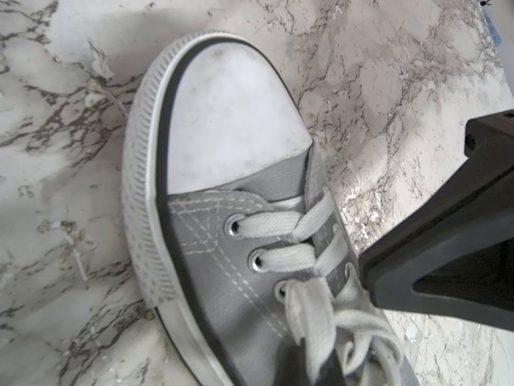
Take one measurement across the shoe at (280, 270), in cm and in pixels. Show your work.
Real size ≈ 7.5 cm
Opposite edges: (162, 323), (348, 240)
Size in pixels = √((348 − 162)² + (323 − 240)²) = 204 px
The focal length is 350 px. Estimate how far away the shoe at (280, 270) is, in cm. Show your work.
Distance from the camera = focal length × real size / size in pixels = 350 × 7.5 / 204 = 12.9 cm
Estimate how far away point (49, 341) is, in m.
0.11
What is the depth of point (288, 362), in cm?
8.5
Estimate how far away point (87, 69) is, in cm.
13.7
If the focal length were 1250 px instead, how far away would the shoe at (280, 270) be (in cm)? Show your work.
Distance from the camera = focal length × real size / size in pixels = 1250 × 7.5 / 204 = 46.0 cm
